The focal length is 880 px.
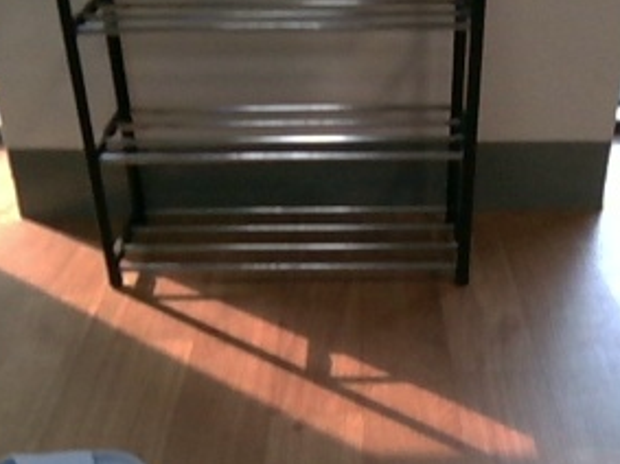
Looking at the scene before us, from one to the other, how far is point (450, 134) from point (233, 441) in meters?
0.59

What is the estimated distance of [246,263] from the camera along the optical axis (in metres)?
1.24

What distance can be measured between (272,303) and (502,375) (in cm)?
32.5

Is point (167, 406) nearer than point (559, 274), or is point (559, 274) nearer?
point (167, 406)

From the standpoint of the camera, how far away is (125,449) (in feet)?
2.91

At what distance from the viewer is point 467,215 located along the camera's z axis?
1.20 metres

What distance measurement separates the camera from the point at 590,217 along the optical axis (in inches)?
53.44

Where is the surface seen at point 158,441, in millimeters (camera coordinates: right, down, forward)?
(-157, 219, 902)

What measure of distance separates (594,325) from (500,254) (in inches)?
8.49

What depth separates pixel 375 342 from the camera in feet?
3.48

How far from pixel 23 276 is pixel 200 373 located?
0.37 m

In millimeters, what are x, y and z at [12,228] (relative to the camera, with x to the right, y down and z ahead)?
(-457, -2, 1377)

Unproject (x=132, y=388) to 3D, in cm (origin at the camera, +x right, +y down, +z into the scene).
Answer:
(-20.0, 17.8, 98.3)

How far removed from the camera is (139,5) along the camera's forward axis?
1226 millimetres

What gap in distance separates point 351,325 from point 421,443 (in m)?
0.24

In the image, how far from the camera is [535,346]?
3.407ft

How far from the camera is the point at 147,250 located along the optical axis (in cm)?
127.7

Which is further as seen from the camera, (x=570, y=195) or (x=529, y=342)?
(x=570, y=195)

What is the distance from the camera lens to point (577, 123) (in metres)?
1.29

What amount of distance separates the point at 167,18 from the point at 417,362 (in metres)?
0.58
